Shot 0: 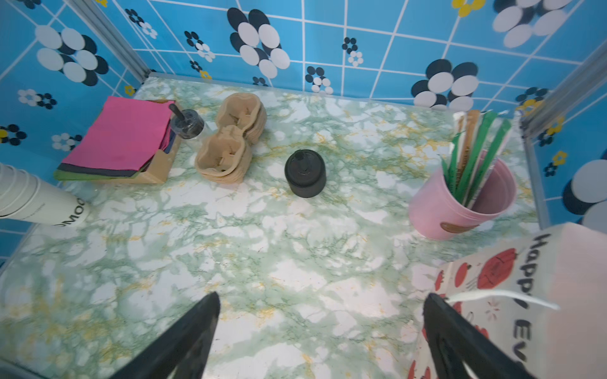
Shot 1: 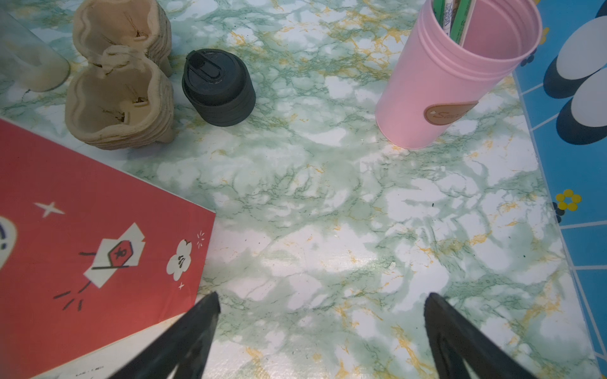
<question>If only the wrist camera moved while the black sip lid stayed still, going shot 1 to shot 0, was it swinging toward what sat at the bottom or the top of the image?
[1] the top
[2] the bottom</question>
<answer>[1] the top</answer>
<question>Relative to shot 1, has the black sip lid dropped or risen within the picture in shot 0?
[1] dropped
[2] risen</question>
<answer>[1] dropped</answer>
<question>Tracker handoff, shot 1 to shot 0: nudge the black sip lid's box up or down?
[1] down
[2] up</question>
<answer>[1] down</answer>
